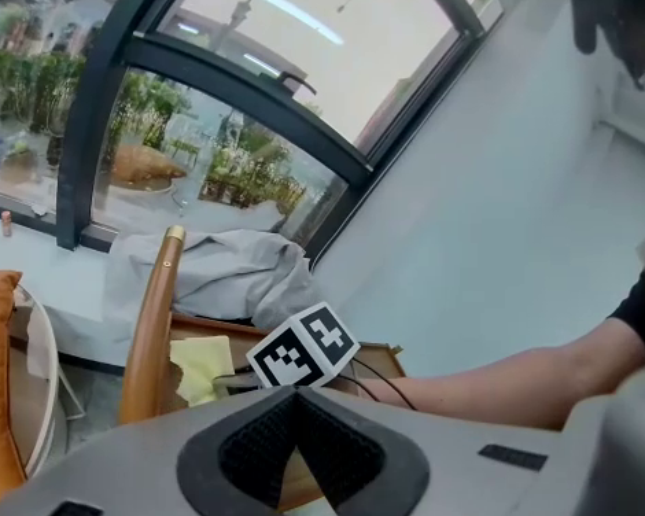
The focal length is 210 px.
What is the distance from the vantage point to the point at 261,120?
568 millimetres

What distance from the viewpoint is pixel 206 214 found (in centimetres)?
81.2

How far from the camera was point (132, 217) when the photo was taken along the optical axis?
2.118ft

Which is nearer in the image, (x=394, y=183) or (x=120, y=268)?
(x=120, y=268)

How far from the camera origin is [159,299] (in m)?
0.156

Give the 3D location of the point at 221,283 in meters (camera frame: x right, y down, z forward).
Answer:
(-0.292, 0.069, 0.553)

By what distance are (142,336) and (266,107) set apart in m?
0.662

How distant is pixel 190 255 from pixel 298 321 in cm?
57.8

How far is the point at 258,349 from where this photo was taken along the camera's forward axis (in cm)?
17.2

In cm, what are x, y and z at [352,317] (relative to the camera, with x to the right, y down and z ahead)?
(11.8, 22.9, 78.4)

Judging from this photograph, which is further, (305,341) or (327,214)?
(327,214)

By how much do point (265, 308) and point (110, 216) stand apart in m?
0.752

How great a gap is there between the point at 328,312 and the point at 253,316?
0.425 m

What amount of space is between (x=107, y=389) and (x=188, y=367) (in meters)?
0.750

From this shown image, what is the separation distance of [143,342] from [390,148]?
849 millimetres

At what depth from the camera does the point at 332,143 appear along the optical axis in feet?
2.125

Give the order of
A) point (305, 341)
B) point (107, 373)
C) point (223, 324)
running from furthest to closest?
point (107, 373)
point (223, 324)
point (305, 341)

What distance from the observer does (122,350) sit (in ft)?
1.451

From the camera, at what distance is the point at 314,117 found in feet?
1.938

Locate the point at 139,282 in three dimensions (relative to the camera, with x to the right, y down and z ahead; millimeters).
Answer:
(-552, 57, 483)

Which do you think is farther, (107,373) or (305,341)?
(107,373)

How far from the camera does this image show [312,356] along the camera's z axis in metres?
0.160

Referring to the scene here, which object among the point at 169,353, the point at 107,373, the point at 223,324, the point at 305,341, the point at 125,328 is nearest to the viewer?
the point at 305,341
